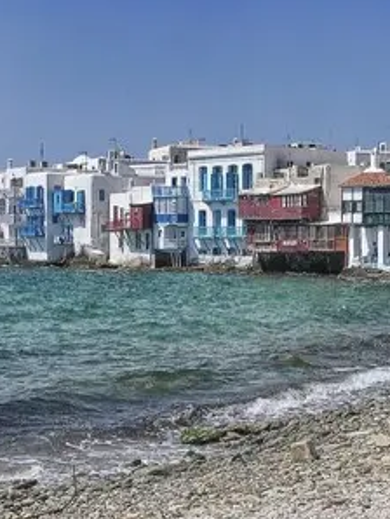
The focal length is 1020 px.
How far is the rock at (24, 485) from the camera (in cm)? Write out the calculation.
Edges: (13, 484), (37, 484)
Physical size ≈ 29.8 cm
Size in the image = 37 - 13 = 24 px
Distance = focal length * physical size / size in the image = 1020 * 29.8 / 24 = 1266.5 cm
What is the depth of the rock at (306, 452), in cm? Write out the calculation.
Edges: (289, 452), (318, 452)
Physical size ≈ 34.5 cm
Size in the image = 318 - 289 = 29 px
Distance = focal length * physical size / size in the image = 1020 * 34.5 / 29 = 1213.4 cm
